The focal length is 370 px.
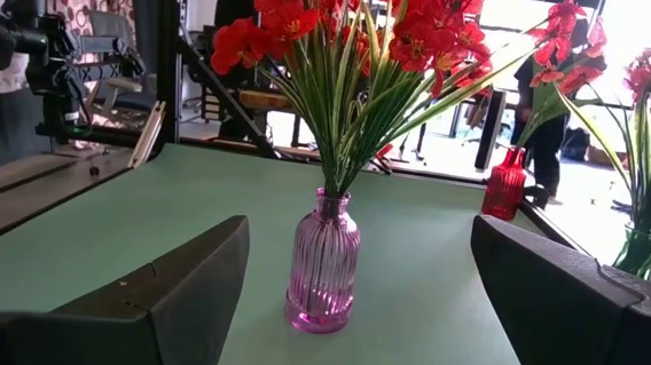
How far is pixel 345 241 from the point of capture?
32.5 centimetres

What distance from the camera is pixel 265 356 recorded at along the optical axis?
0.984ft

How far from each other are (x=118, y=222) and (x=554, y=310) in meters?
0.514

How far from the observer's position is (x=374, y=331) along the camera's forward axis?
0.338m

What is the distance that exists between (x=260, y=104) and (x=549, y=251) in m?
1.851

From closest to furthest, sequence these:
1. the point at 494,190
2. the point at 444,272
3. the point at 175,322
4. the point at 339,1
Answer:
the point at 175,322 → the point at 339,1 → the point at 444,272 → the point at 494,190

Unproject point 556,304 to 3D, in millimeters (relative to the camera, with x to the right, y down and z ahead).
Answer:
(46, 24, 73)

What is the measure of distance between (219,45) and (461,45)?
0.167 metres

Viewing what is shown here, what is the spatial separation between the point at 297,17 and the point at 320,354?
0.257m

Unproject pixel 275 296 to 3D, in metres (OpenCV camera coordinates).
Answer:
(-0.049, 0.113, 0.372)

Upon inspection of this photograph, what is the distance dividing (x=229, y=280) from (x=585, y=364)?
7.5 centimetres

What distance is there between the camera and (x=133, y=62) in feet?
3.554

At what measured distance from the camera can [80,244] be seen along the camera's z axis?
1.398 feet

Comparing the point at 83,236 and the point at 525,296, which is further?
the point at 83,236

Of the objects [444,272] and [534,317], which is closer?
[534,317]

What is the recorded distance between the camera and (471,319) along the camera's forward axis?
0.363 metres

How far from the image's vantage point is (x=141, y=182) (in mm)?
613

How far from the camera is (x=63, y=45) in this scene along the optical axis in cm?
76.7

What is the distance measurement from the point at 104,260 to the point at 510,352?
1.346ft

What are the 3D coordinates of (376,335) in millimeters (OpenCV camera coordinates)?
(46, 136, 332)

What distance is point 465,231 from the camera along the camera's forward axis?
1.805 feet

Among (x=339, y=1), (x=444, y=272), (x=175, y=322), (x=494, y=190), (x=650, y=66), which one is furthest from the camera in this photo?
(x=494, y=190)
